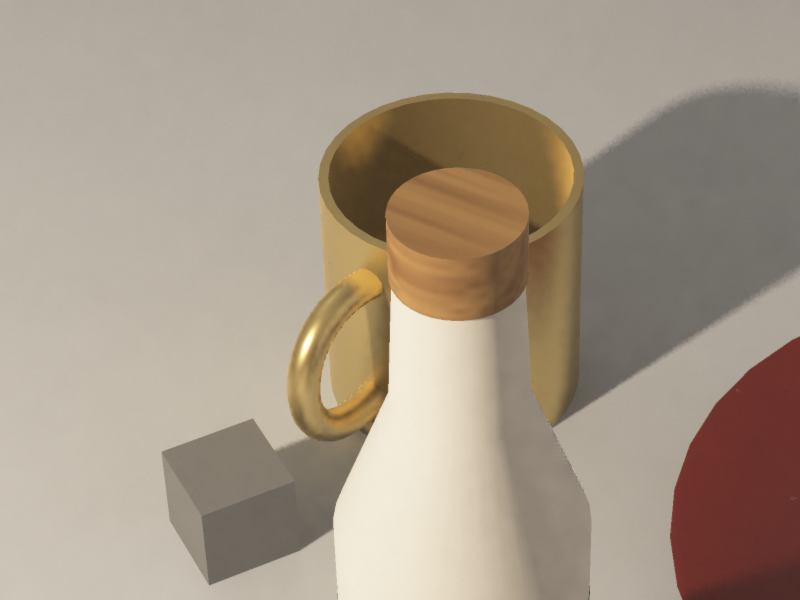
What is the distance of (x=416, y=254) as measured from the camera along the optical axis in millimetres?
550

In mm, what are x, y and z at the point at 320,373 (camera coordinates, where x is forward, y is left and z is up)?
(782, 23, -21)

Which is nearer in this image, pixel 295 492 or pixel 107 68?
pixel 295 492

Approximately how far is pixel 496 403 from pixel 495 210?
0.147 feet

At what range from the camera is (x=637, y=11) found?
100.3 centimetres

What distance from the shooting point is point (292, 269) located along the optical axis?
898 millimetres

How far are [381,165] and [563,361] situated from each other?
0.084 m

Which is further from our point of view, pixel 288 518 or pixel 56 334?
pixel 56 334

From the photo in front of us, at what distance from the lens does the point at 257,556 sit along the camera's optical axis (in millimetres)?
795

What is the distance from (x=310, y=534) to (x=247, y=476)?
0.035 metres

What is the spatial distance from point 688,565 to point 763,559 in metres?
0.026

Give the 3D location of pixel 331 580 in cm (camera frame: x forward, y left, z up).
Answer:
(79.3, 2.0, -8.3)

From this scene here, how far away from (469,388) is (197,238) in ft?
1.155

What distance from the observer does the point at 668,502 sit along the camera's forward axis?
32.02 inches

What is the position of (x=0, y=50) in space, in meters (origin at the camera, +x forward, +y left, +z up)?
(0.995, 0.149, 0.093)

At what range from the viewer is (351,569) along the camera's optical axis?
61.0 cm

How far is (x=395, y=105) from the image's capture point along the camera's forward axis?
2.723ft

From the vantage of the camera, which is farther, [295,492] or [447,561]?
[295,492]

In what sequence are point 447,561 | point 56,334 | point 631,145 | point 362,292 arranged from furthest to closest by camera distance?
point 631,145 → point 56,334 → point 362,292 → point 447,561

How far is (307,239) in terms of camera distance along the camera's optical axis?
0.910 metres

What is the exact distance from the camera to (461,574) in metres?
0.595

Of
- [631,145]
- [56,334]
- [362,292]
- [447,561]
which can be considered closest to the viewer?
[447,561]

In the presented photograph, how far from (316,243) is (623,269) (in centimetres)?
10.4
